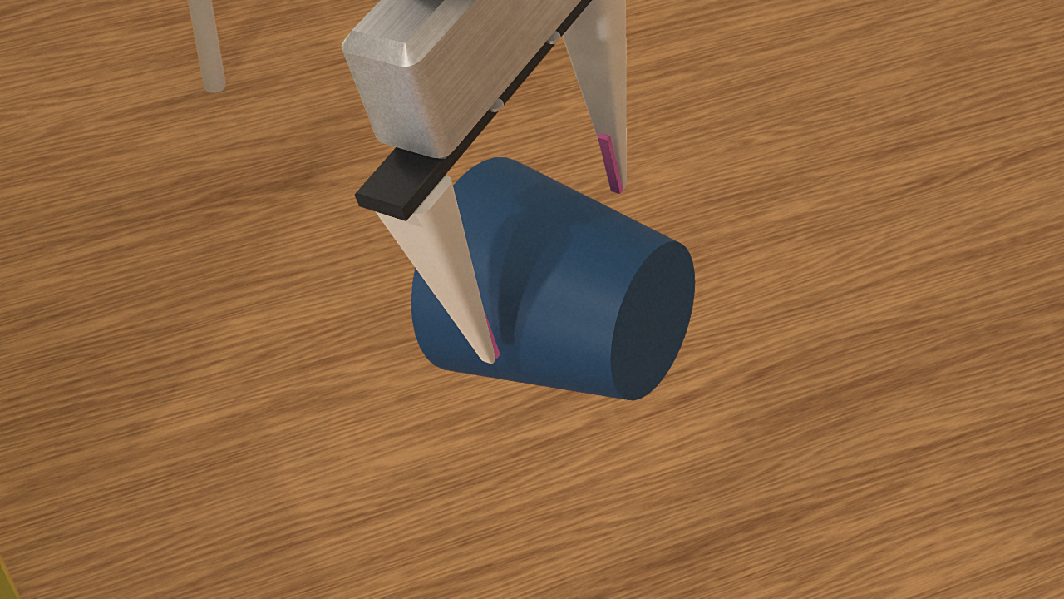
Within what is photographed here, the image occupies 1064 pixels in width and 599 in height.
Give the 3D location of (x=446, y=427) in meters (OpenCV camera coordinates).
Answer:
(-0.091, 0.137, 1.653)

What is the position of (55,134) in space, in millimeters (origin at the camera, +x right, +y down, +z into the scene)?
(-590, -204, 1913)

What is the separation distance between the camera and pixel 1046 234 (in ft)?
6.079

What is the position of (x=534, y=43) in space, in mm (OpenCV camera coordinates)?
(1, -79, 478)

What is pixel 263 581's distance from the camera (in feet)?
5.024

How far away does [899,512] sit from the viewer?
1.601 meters

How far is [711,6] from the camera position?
2.101m

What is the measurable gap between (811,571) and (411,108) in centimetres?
120.0

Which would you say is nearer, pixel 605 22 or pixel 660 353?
pixel 605 22

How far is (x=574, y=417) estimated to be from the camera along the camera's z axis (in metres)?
1.666

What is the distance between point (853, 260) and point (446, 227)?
1.406 meters

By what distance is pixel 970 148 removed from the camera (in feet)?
6.369

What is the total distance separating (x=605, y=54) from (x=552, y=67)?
4.927 feet

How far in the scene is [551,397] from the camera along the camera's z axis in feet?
5.518

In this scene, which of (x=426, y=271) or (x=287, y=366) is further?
(x=287, y=366)

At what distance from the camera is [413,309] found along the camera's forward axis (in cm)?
55.5

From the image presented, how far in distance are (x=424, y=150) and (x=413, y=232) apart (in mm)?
28

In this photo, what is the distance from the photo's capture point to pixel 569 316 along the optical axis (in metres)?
0.529

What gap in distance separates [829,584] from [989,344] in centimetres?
37.7

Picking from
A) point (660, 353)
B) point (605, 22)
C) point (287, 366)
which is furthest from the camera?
point (287, 366)

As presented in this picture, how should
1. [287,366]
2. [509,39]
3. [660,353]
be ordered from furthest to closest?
[287,366] → [660,353] → [509,39]

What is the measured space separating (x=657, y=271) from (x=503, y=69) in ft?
0.352
